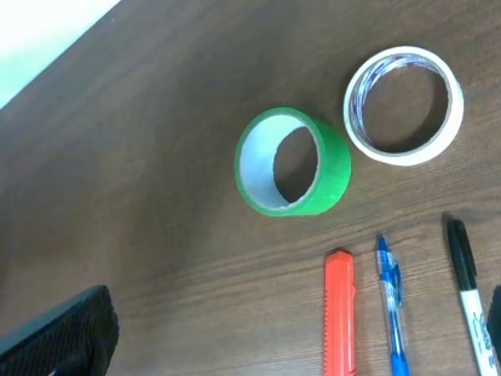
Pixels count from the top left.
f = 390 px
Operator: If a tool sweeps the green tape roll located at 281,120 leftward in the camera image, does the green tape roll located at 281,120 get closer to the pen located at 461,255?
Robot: no
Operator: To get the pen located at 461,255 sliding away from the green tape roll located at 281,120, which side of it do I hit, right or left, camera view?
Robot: left
